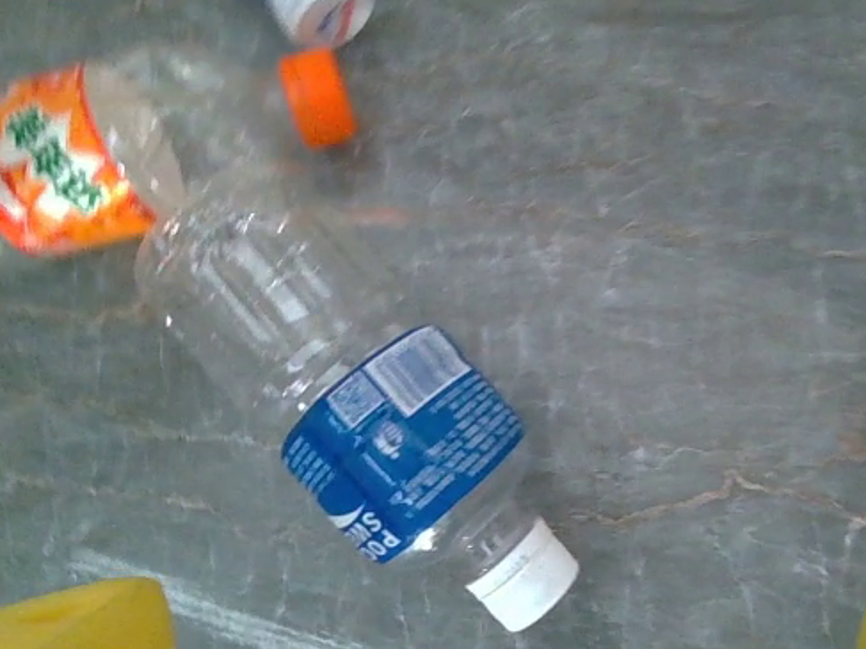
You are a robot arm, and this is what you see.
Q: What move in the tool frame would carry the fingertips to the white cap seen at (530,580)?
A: Right 0.004 m, then down 0.076 m, then forward 0.085 m.
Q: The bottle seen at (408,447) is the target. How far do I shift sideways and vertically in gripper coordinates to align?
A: Left 0.030 m, then down 0.034 m.
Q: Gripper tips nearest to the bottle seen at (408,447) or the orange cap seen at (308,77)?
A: The bottle.
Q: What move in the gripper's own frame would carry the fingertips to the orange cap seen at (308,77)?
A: Left 0.067 m, then up 0.054 m, then forward 0.171 m.
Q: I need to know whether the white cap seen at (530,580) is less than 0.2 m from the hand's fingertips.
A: Yes.
